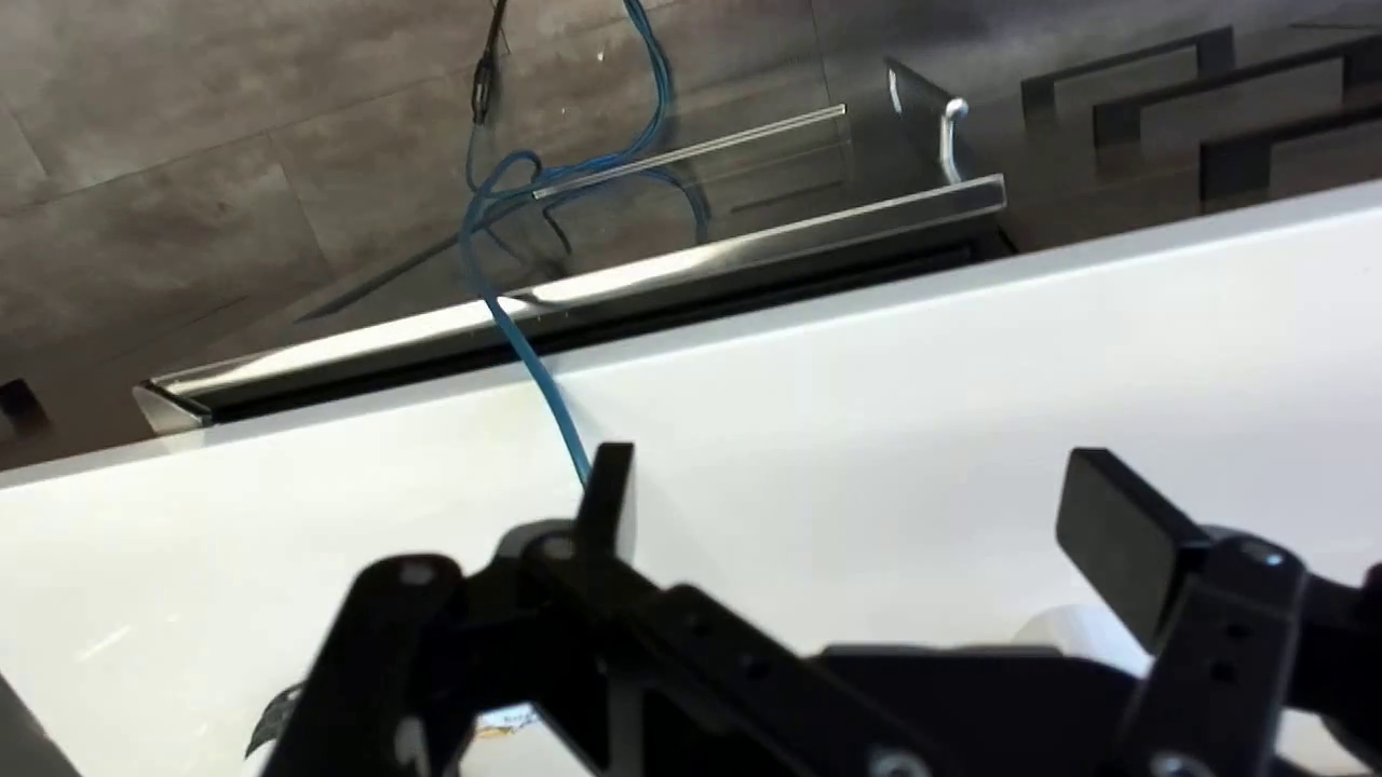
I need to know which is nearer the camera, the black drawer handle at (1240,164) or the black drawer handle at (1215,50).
The black drawer handle at (1240,164).
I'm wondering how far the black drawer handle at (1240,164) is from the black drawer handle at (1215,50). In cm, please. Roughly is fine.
56 cm.
